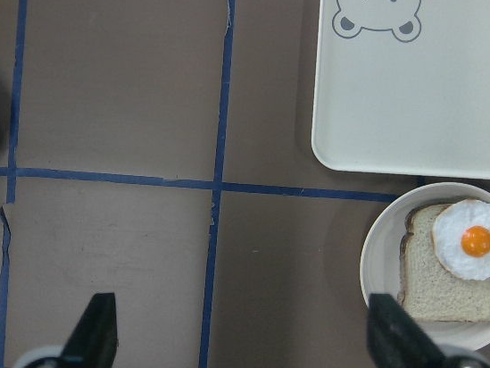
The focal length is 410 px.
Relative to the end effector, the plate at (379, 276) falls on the right.
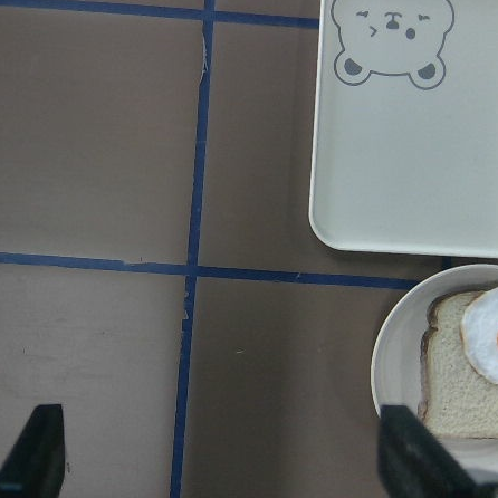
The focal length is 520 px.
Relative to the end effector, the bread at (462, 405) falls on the right.
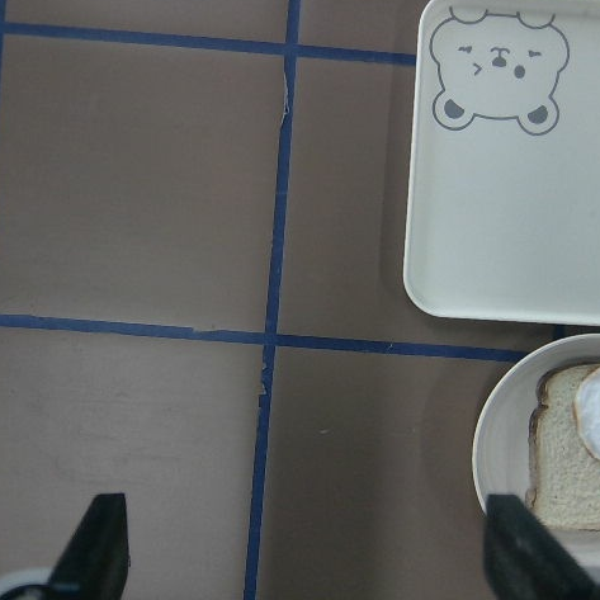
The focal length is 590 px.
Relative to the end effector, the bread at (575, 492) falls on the right.
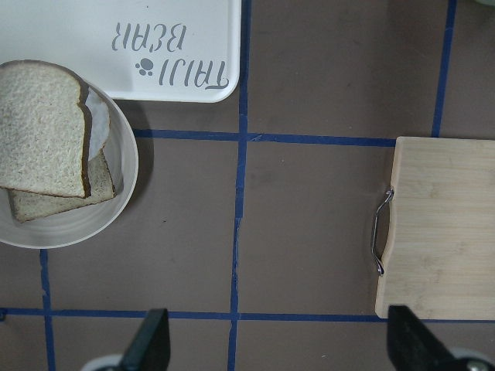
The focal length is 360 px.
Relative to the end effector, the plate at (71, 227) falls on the left.
